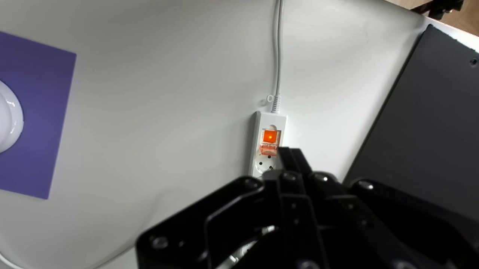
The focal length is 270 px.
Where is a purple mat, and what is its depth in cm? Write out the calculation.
Position in the image: (45, 120)
Edges: (9, 191), (38, 42)
Apparent span = sqrt((38 - 9)^2 + (191 - 42)^2) = 152 px
Real span: about 25.6 cm
Depth = focal length * real span / apparent span = 270 * 25.6 / 152 = 45.5 cm
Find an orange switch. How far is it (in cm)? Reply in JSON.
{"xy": [269, 136], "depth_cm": 46.4}
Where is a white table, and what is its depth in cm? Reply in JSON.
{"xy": [161, 93], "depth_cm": 46.3}
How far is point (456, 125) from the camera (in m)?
0.515
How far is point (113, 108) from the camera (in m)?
0.460
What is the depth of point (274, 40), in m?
0.463
